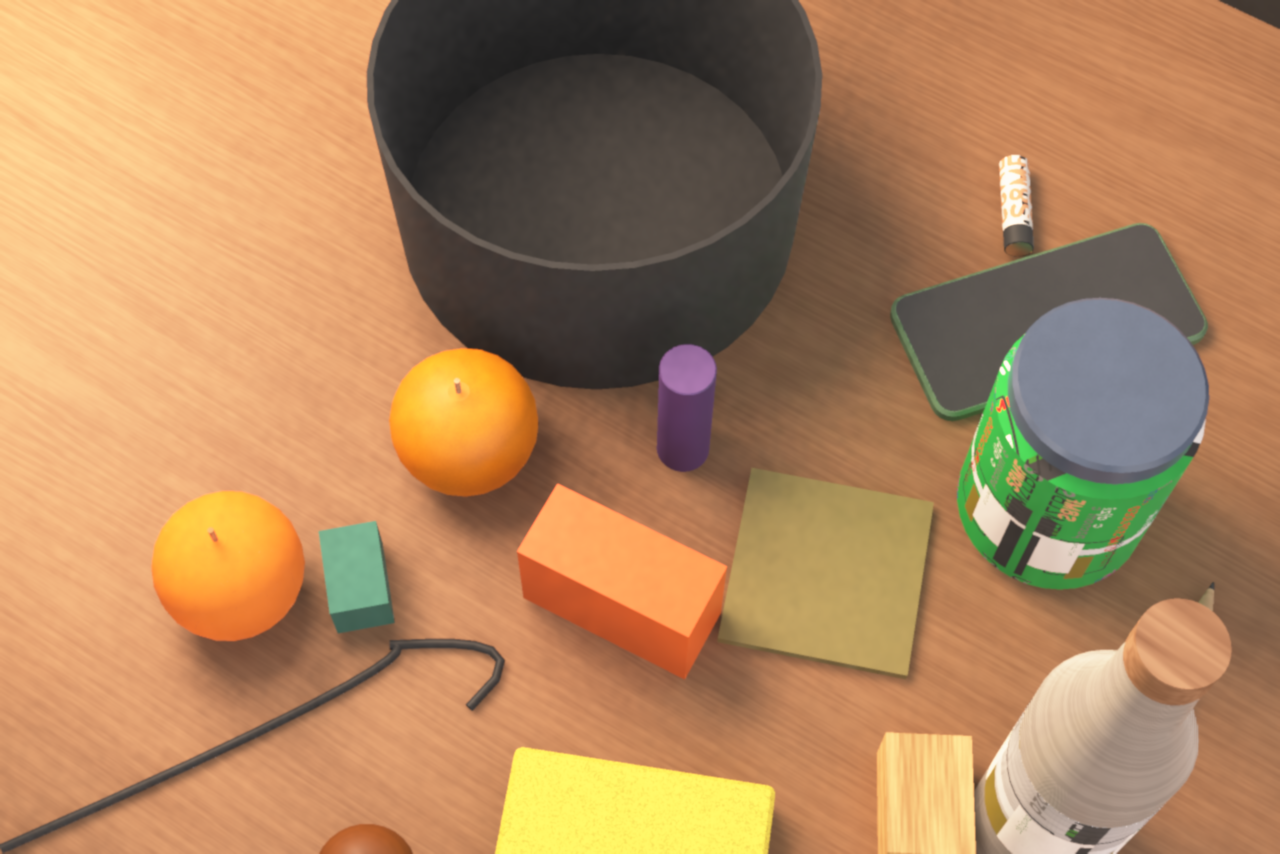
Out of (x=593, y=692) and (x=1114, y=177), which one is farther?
(x=1114, y=177)

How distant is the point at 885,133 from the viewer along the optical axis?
95.7 cm

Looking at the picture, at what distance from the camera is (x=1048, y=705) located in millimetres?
673

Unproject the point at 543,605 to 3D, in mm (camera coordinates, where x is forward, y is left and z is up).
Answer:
(842, 43, -79)

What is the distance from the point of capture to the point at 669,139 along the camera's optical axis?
3.117 ft

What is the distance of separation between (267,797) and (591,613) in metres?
0.158

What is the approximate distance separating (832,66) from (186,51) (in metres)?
0.332

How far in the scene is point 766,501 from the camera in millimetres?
863

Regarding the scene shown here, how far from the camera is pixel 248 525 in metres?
0.800

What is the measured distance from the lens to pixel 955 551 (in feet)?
2.818

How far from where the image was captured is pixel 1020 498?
2.576 feet

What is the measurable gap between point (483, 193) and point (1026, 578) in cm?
32.2

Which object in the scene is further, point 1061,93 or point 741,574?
point 1061,93

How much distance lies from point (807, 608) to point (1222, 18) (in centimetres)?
40.2

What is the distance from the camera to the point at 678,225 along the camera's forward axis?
3.045 feet

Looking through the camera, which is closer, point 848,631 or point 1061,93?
point 848,631

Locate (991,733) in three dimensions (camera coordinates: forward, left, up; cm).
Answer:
(82.2, -15.2, -13.3)
